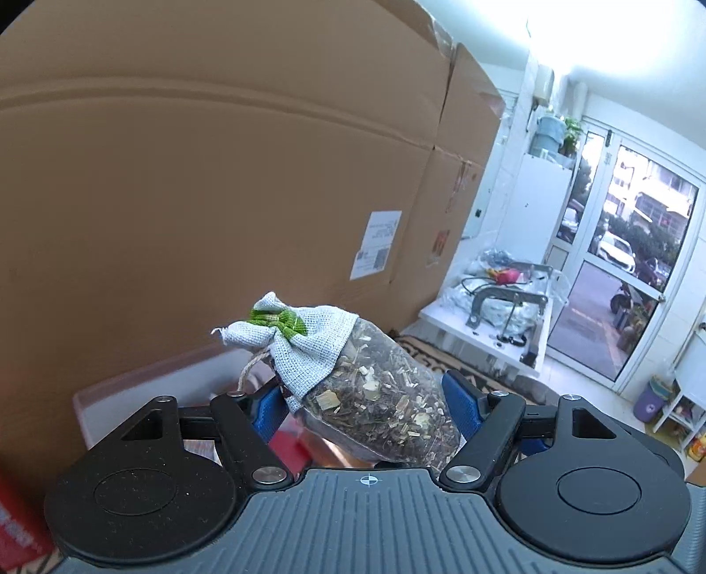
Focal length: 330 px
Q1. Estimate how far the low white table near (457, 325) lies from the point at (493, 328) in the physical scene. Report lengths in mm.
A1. Around 95 millimeters

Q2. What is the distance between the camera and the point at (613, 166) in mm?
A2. Around 1605 millimeters

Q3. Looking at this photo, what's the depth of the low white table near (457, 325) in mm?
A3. Around 692 millimeters

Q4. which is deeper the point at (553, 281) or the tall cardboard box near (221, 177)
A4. The point at (553, 281)

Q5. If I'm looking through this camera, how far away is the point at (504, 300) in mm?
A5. Around 683 millimeters

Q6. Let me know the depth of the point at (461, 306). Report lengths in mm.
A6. Around 759 millimeters

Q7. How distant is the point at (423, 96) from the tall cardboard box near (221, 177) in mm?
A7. Around 272 millimeters

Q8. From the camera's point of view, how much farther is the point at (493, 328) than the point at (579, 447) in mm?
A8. Around 647 millimeters

